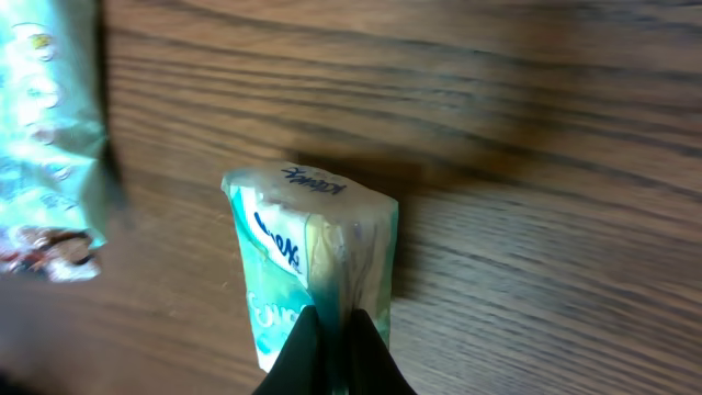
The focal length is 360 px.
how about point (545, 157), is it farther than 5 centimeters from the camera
yes
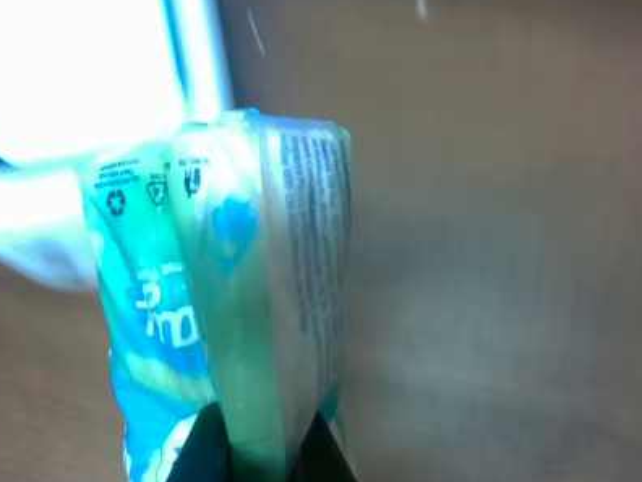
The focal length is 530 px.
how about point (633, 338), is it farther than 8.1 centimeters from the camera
yes
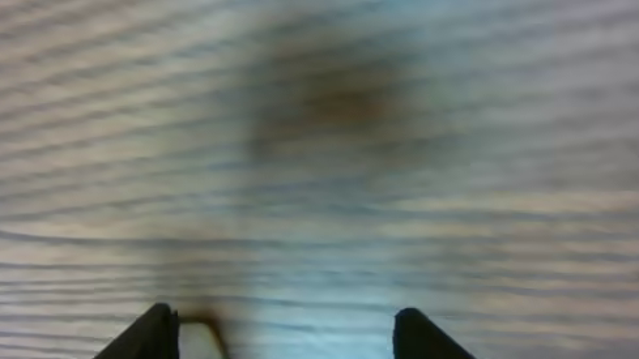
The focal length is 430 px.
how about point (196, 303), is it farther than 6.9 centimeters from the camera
yes
